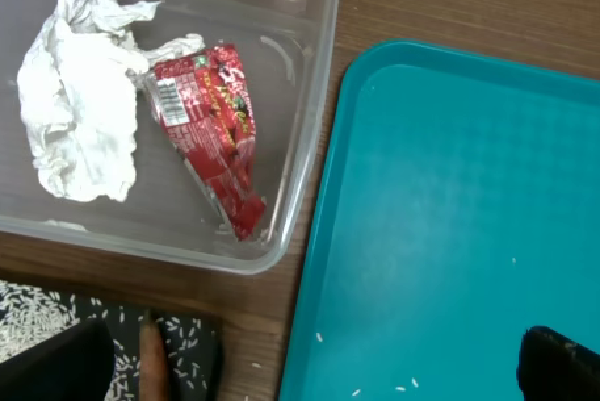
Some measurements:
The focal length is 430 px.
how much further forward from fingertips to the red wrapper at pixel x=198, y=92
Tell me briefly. Still 22.5 cm.
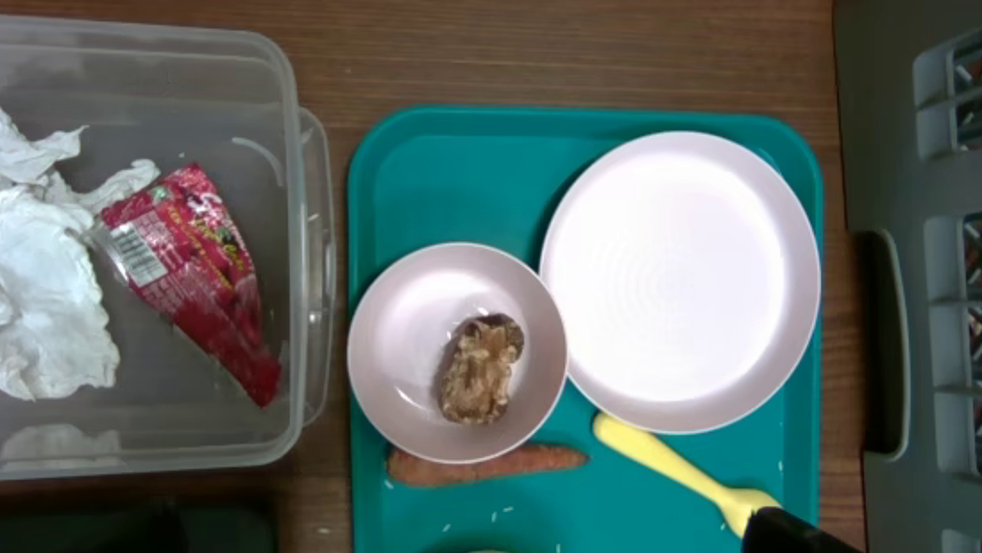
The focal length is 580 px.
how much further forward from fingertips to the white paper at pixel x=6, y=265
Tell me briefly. Still 20.2 cm.
